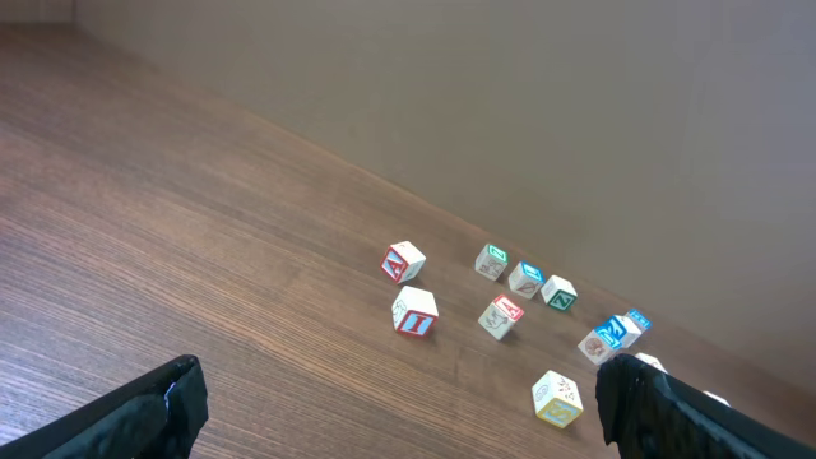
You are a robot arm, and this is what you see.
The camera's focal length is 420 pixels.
What move do the gripper fingers need, in their own frame, to reach the cream cube at (556, 397)? (in centimetres) Leave out the unit. Use signs: + is right and up and forward.
(12.3, -20.4, 17.8)

Hey, is the red-numbered cube at (403, 260) within 21 centimeters of your fingertips right now?
no

